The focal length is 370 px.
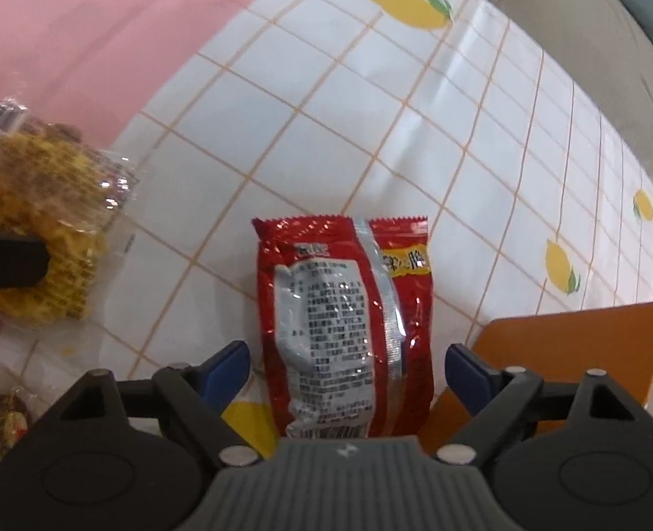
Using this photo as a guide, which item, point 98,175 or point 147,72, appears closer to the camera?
point 98,175

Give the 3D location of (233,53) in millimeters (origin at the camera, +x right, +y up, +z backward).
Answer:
(-55, 120, -183)

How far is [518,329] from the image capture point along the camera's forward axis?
17.4 cm

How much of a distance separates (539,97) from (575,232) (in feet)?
0.412

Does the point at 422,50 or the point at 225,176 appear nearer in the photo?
the point at 225,176

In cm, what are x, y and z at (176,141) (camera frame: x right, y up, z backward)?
(-7.5, 6.1, -16.7)

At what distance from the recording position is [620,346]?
107 millimetres

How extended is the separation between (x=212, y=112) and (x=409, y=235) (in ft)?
0.389

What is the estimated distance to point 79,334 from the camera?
139 mm

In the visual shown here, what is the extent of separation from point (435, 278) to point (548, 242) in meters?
0.109

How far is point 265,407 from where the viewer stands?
0.160 meters

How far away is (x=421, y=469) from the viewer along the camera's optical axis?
49 millimetres

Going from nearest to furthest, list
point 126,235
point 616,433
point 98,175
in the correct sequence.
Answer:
point 616,433, point 98,175, point 126,235

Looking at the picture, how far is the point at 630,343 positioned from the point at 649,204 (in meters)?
0.363

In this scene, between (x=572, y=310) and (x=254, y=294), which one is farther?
(x=572, y=310)

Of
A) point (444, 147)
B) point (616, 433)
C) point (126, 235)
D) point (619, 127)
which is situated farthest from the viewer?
point (619, 127)

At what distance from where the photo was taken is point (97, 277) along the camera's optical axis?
0.146 metres

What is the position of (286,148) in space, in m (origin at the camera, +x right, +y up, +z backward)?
(-0.021, 0.060, -0.184)

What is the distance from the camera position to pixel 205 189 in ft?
0.551

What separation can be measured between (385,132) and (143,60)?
0.484 feet

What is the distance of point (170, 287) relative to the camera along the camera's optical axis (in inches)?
6.15

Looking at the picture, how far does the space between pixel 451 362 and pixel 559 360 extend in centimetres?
5.8

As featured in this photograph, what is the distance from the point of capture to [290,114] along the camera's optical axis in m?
0.187
